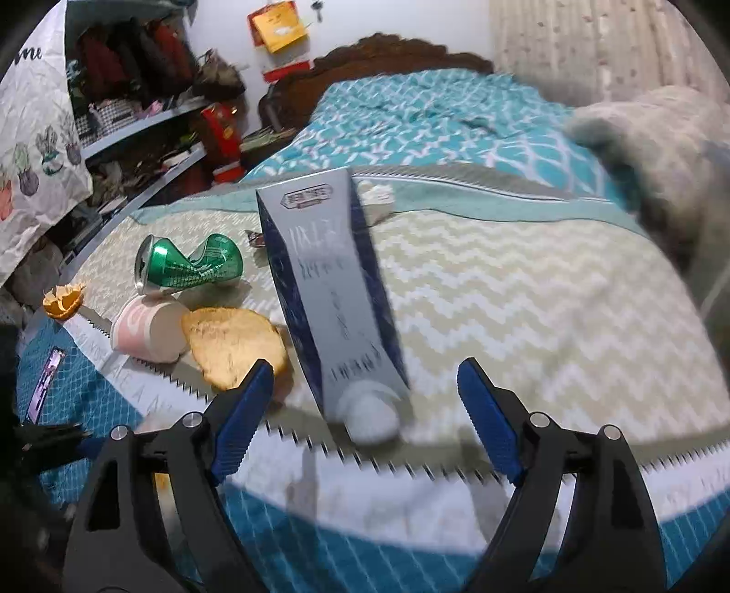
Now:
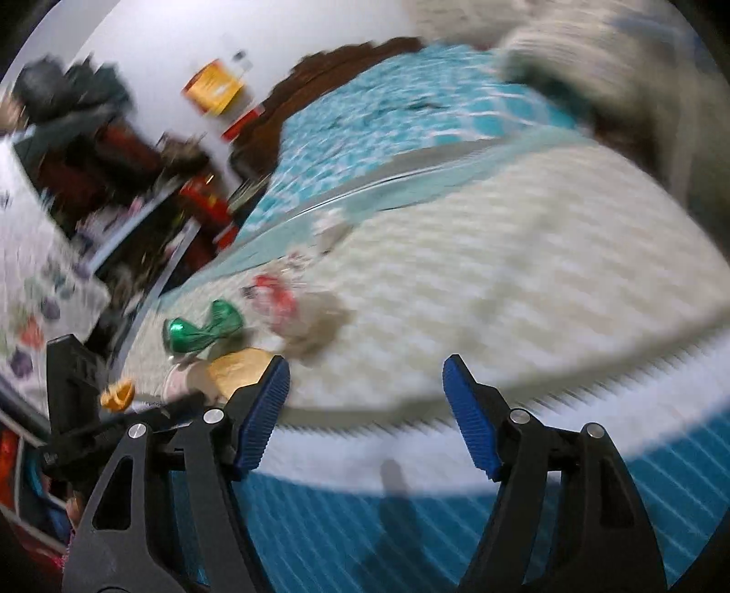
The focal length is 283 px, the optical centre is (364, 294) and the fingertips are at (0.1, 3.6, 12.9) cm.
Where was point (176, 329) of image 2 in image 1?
[159, 252]
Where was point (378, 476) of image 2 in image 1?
[370, 519]
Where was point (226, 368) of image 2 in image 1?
[206, 323]
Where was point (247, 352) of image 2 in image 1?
[238, 312]
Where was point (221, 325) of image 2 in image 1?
[218, 267]
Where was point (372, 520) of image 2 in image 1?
[354, 563]
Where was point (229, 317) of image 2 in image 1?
[229, 260]
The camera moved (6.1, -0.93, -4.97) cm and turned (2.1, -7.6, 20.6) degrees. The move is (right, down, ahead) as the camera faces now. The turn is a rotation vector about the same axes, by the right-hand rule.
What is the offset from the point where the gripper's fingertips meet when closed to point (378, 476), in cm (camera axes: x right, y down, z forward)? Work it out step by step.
Same point in image 1: (370, 519)
Lens distortion: too large to triangulate
Depth ≈ 14.6 cm
Right of the camera ≈ 0.8 cm
Down from the camera ≈ 11.2 cm
From the fingertips = (right, down, depth) − fingertips = (0.8, 11.2, 14.6) − (0.1, 3.6, 12.9) = (0.7, 7.6, 1.7) cm
Would the fingertips close on that exact spot? no
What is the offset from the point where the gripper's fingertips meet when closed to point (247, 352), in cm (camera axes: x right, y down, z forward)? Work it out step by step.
Same point in image 1: (238, 312)
Lens distortion: too large to triangulate
Depth ≈ 26.9 cm
Right of the camera ≈ -12.1 cm
Down from the camera ≈ 6.1 cm
From the fingertips = (right, down, depth) − fingertips = (-12.1, 6.1, 26.9) − (0.1, 3.6, 12.9) = (-12.2, 2.5, 14.0) cm
Would the fingertips close on that exact spot? no
